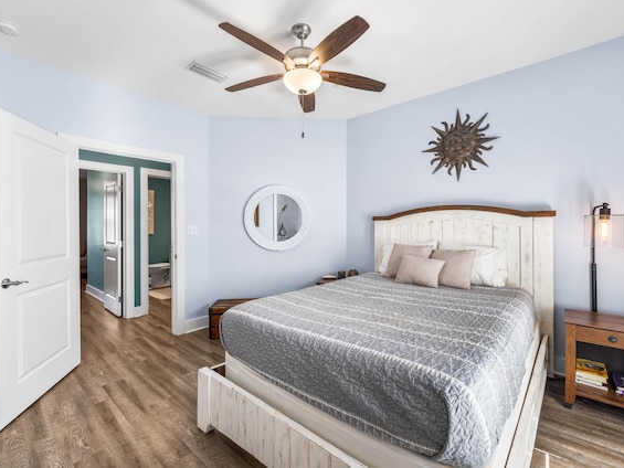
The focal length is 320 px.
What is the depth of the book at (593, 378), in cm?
219.7
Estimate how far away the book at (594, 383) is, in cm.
217.8
